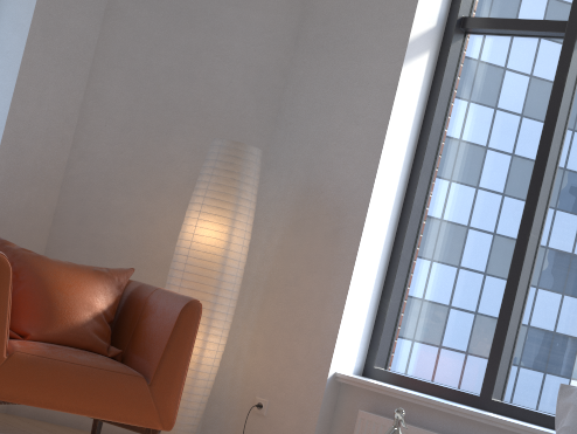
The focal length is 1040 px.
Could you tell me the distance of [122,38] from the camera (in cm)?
525

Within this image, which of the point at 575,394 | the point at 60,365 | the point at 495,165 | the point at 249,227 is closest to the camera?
the point at 575,394

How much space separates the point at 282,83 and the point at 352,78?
404 mm

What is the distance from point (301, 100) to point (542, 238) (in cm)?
138

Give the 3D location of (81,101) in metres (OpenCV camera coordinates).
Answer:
(-1.05, -0.58, 5.19)

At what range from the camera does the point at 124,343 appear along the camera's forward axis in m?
4.43

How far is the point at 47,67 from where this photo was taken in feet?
16.3

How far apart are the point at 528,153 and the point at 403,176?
0.61m

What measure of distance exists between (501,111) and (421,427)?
5.37 ft

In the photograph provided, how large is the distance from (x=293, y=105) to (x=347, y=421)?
63.9 inches

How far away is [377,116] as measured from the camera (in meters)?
5.11

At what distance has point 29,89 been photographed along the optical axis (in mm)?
4896

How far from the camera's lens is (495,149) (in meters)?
5.27

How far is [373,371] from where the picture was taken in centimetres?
523

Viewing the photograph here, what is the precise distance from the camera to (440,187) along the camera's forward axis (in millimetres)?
5380

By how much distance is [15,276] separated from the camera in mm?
4219

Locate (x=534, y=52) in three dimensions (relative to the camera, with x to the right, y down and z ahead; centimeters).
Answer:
(121, -81, 527)

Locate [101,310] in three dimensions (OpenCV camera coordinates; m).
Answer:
(-0.79, 0.39, 4.29)

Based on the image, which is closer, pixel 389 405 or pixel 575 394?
pixel 575 394

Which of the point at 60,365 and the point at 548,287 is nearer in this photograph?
the point at 60,365

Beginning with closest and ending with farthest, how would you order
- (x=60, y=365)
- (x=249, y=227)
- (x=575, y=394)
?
(x=575, y=394)
(x=60, y=365)
(x=249, y=227)

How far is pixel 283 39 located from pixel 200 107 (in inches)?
22.3

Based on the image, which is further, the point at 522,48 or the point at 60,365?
the point at 522,48
